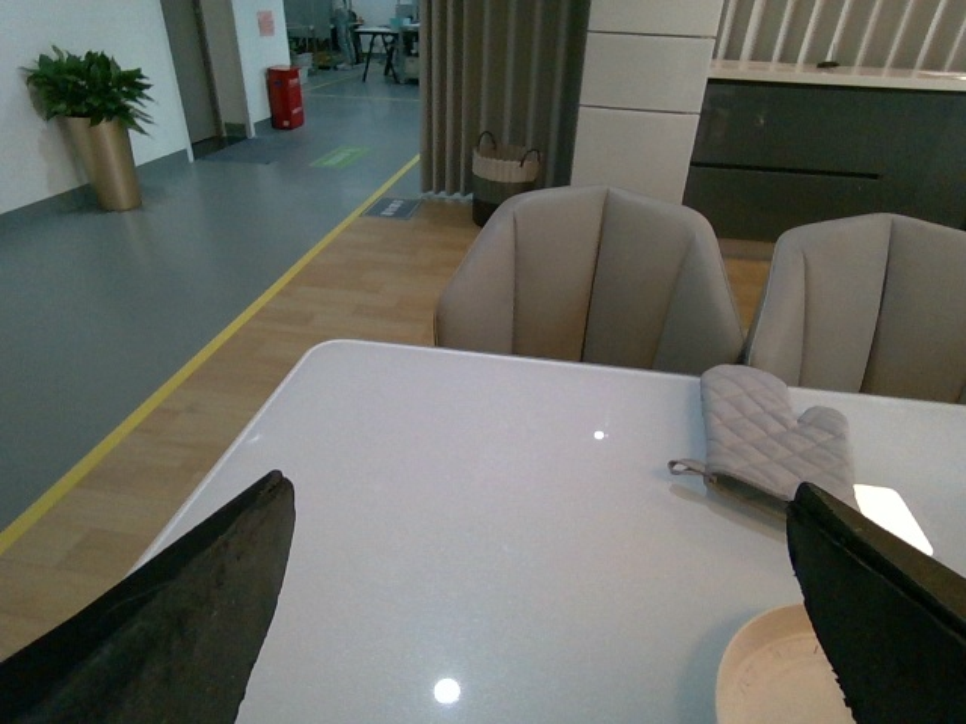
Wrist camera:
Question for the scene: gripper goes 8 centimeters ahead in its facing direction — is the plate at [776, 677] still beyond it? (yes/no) Yes
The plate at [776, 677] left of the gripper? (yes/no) No
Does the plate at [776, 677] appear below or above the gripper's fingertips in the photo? Below
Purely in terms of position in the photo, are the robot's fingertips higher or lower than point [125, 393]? Lower
